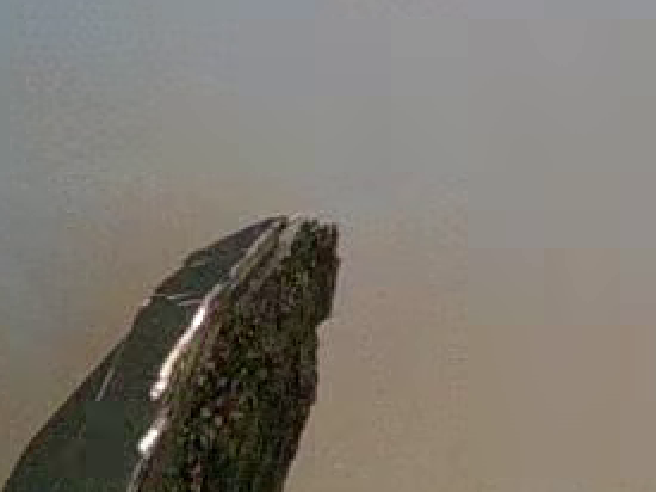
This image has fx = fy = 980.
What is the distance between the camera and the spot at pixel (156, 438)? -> It's 3.1 inches away.
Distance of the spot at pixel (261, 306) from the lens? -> The camera is 3.8 inches from the spot at pixel (261, 306).
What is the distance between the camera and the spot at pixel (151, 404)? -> Estimated at 3.2 inches.
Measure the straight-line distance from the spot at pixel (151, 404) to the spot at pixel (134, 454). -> Roughly 0.2 inches.
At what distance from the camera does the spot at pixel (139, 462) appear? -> Close to 3.0 inches.
